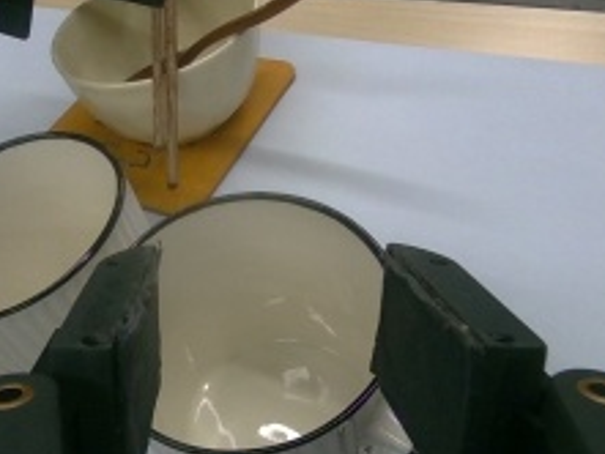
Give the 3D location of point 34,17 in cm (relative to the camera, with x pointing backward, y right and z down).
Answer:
(-49.9, -23.4, -18.4)

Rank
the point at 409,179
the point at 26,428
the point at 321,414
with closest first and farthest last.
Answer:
1. the point at 26,428
2. the point at 321,414
3. the point at 409,179

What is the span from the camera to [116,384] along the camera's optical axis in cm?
7.0

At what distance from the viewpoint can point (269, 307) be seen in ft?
0.770

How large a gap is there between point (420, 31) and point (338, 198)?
0.188 m

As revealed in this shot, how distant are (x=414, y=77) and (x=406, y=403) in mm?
312

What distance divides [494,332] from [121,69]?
0.352m

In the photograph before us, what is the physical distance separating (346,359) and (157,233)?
0.319 feet

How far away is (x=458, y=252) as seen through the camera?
0.947 ft

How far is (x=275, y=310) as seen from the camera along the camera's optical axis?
9.33 inches

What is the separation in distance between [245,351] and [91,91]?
6.24 inches

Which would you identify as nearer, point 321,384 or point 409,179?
point 321,384

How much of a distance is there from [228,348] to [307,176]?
0.394 feet

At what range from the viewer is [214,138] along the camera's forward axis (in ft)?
1.165

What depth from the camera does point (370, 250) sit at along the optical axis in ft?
0.576

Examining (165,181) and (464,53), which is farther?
(464,53)

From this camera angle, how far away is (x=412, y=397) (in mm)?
89

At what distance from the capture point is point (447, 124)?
0.346 m

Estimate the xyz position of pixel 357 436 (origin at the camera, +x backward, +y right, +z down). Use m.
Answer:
(-0.153, 0.014, 0.054)

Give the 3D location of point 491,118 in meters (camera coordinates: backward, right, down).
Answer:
(-0.344, 0.101, -0.059)

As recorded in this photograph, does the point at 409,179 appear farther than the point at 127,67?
No

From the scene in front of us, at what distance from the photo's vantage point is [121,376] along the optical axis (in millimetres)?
71

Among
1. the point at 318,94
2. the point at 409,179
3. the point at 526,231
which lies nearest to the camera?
the point at 526,231
